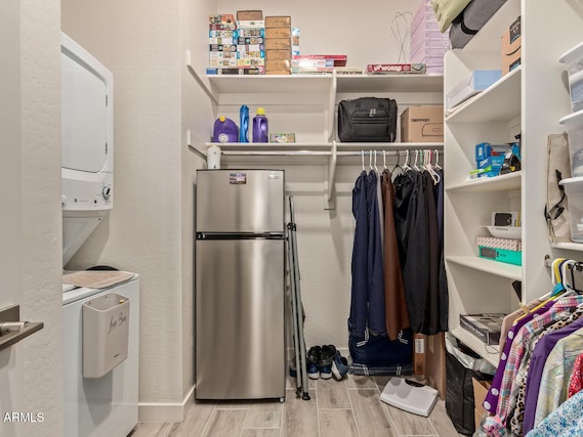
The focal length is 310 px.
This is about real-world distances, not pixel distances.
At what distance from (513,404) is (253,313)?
1.35 meters

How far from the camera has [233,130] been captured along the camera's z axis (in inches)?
91.7

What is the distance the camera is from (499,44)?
1.81 m

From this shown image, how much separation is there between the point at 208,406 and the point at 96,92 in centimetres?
189

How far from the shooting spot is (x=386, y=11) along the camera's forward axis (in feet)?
8.38

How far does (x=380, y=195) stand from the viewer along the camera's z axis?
2.00 metres

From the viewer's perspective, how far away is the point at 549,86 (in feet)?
3.94

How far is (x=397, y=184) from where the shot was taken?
206 centimetres

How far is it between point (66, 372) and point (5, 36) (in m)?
1.15

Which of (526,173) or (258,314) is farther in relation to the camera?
(258,314)

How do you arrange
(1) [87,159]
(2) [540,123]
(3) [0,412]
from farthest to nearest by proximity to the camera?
(1) [87,159] → (2) [540,123] → (3) [0,412]

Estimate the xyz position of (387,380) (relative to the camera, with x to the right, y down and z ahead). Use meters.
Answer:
(0.70, 1.17, 2.25)

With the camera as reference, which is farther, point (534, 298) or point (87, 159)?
point (87, 159)

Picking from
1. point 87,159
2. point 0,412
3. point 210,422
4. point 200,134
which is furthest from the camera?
point 200,134

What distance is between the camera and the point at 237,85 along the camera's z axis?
7.89 feet

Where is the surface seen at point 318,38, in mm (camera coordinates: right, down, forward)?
(222, -1487, 2587)

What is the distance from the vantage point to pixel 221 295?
1.96 metres

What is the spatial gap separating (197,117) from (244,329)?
1.40 metres

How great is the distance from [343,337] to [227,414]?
3.51ft

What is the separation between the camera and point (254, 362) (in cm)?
196

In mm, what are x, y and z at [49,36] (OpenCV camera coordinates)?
(-710, -536, 942)

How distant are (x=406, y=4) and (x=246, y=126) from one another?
1.69 metres
